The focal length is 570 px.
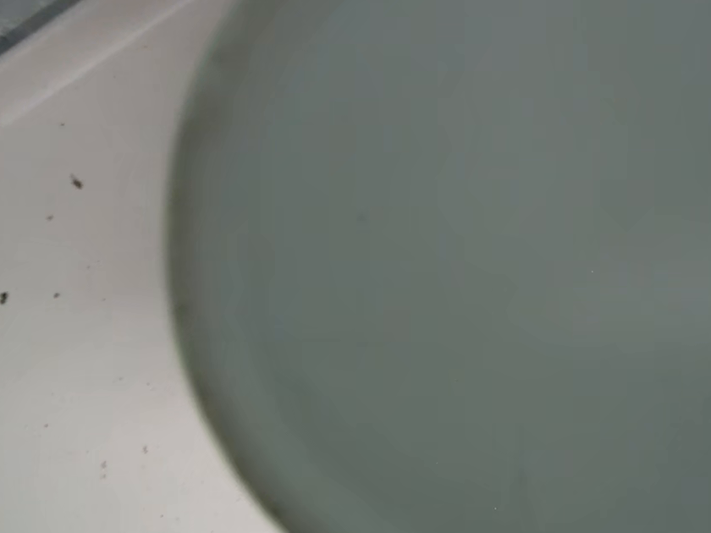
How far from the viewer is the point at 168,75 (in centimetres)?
15.3

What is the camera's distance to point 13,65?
148 millimetres

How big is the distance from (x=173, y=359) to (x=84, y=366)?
2.5 centimetres

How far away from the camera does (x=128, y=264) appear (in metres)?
0.165

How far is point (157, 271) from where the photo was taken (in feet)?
0.537

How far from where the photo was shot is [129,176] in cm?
16.0

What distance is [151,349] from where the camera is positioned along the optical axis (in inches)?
6.63

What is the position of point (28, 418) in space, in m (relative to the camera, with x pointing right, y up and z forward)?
(-0.090, -0.039, 0.178)

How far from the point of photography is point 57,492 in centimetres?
18.2

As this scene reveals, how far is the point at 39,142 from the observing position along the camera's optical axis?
0.162m

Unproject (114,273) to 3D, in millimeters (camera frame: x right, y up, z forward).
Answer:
(-63, -1, 166)

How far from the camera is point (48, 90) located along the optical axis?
0.157m

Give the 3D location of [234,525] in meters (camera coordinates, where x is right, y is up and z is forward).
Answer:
(-0.033, -0.068, 0.175)
